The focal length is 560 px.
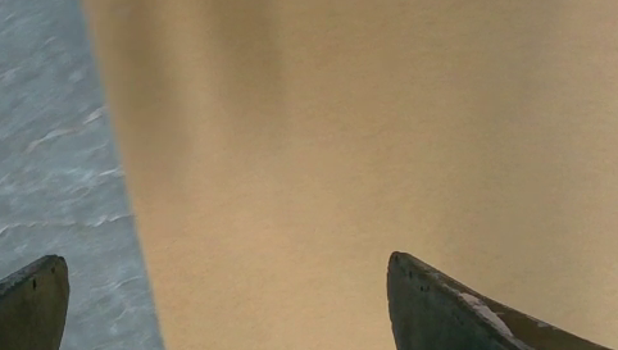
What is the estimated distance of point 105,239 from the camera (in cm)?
23.8

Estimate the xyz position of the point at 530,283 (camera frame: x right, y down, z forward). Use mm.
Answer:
(91, 46, 243)

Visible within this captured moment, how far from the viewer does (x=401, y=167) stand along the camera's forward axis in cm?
22.2

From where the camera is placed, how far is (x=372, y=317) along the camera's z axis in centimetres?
25.1

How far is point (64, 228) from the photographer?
236mm

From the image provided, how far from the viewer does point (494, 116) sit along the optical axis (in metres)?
0.214

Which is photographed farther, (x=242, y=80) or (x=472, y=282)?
(x=472, y=282)

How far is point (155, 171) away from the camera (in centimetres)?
22.2

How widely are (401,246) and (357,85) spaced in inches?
2.81

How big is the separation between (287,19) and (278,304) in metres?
0.123

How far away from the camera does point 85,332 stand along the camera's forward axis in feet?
0.854

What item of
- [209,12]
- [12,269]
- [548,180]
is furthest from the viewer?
[12,269]

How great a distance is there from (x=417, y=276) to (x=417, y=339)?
0.014 m

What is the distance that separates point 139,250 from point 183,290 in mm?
27

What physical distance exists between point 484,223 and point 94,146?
0.529 ft

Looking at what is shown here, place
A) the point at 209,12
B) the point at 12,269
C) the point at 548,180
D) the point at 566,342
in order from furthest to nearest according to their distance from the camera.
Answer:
the point at 12,269 > the point at 548,180 > the point at 209,12 > the point at 566,342

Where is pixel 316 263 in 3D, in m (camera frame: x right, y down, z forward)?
(0.002, 0.038, 0.239)

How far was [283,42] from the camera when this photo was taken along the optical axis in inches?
7.95

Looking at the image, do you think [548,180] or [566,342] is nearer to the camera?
[566,342]

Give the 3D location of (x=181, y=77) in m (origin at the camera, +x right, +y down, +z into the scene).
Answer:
(-0.048, -0.037, 0.206)

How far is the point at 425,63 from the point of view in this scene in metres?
0.206

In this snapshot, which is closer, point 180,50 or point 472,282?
point 180,50

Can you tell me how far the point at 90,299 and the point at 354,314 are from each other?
0.124 meters
